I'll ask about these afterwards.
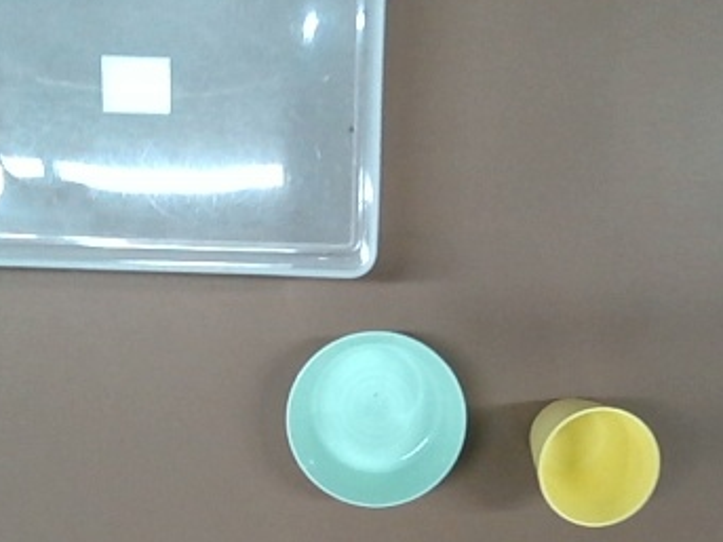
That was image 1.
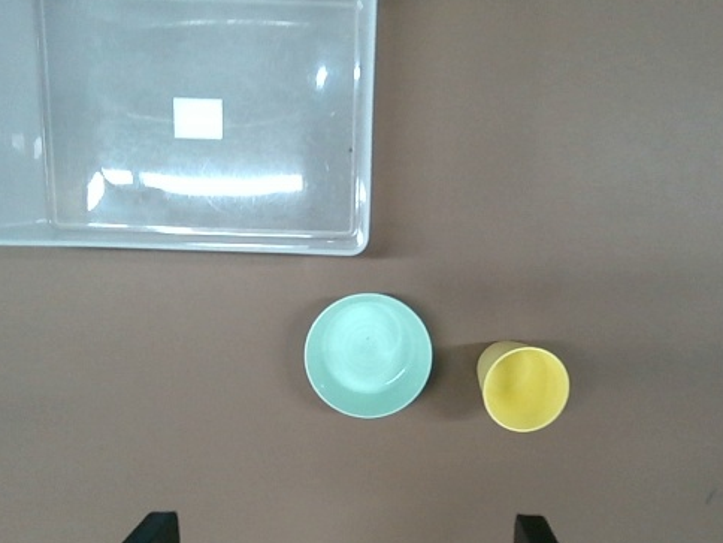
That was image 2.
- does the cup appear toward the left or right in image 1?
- right
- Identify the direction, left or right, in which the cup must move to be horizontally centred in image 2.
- left
